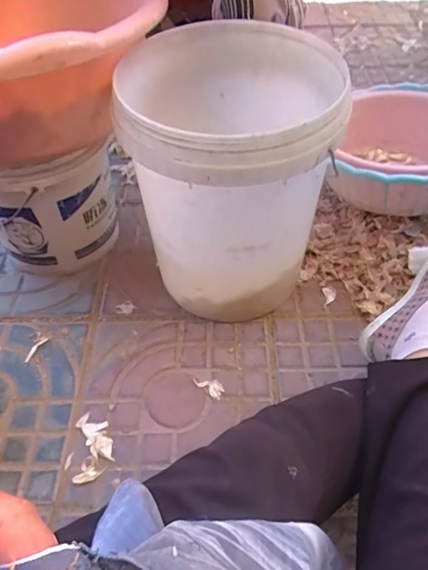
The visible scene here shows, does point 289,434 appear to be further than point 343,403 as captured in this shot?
No

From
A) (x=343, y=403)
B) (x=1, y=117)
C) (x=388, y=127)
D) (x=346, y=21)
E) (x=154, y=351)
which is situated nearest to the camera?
(x=343, y=403)

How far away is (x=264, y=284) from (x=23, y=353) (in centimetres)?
42.8

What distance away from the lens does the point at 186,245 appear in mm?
650

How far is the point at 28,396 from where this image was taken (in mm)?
702

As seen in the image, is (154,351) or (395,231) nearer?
(154,351)

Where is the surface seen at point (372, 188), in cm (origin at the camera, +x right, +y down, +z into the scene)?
(28.1, -17.1, 78.2)

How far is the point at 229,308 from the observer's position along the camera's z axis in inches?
28.89

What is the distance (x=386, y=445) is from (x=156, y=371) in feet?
1.25

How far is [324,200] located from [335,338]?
12.91 inches

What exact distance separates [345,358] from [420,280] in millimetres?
175

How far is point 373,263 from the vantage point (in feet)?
2.66

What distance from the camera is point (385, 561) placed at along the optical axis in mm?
327

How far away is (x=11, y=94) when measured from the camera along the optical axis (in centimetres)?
51.1

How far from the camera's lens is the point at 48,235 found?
777 millimetres

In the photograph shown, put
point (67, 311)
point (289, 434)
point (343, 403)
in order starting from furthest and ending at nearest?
point (67, 311) → point (343, 403) → point (289, 434)

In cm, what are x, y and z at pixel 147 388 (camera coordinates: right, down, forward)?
(-10.4, 16.3, 69.1)

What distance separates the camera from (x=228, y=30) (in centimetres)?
66.7

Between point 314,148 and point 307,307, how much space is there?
0.34 meters

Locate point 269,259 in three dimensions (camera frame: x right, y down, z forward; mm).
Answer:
(81, -37, 645)

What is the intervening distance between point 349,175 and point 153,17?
408 millimetres

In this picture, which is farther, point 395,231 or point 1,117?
point 395,231

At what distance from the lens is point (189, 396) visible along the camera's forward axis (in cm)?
67.7
